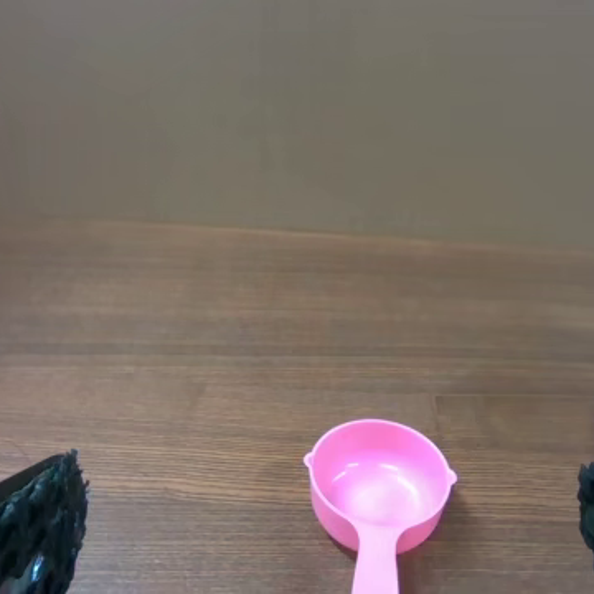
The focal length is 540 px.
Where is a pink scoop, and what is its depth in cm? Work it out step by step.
Pixel: (383, 477)
Opposite edges: (326, 528), (450, 470)
Span in the image = √((450 - 326)² + (528 - 470)²) = 137 px
True span ≈ 7.2 cm
Distance from the camera = focal length · true span / span in the image = 540 · 7.2 / 137 = 28.4 cm
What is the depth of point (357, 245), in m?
0.59
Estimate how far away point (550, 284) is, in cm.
54.5
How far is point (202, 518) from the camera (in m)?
0.28
